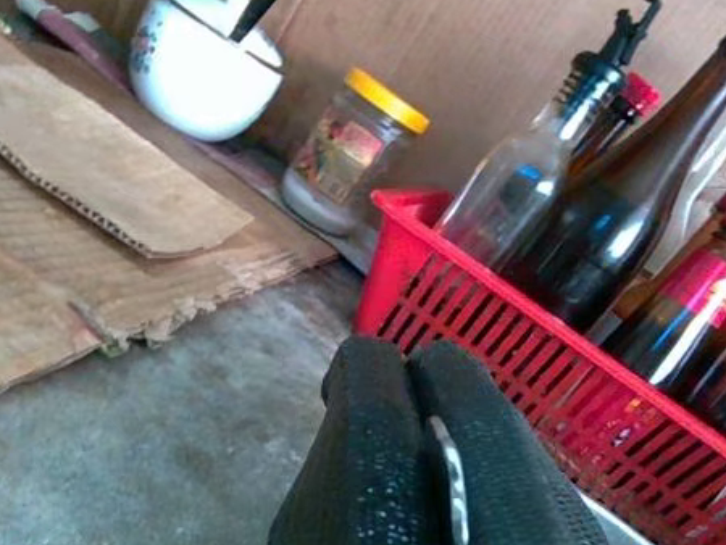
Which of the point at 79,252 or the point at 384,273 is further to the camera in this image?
the point at 384,273

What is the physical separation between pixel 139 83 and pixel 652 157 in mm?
369

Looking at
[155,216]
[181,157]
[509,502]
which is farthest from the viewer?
[181,157]

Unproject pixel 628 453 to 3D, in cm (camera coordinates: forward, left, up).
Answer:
(34.5, -14.1, -9.7)

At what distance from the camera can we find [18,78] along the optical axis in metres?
0.382

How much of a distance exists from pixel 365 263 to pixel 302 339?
0.176 meters

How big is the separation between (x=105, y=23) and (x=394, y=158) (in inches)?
12.97

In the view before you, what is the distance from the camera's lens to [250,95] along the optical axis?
1.688 feet

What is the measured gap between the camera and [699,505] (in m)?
0.340

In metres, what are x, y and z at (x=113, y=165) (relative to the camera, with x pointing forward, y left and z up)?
(0.359, 0.137, 0.059)

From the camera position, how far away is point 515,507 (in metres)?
0.061

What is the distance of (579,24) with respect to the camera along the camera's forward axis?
520 millimetres

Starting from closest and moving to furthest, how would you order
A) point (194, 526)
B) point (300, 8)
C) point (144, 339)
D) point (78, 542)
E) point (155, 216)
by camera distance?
point (78, 542) → point (194, 526) → point (144, 339) → point (155, 216) → point (300, 8)

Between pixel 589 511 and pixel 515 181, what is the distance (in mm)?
314

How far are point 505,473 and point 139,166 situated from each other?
35.1 cm

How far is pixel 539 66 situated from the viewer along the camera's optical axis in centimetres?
53.3

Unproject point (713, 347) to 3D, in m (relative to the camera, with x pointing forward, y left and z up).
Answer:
(0.365, -0.195, -0.042)

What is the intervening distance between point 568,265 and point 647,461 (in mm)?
115

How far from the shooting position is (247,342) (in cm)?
30.3

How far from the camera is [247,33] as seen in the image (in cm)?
47.4

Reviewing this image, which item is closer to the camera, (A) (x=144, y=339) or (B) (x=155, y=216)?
(A) (x=144, y=339)

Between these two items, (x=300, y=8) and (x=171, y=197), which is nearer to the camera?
(x=171, y=197)

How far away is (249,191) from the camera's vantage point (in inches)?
19.51
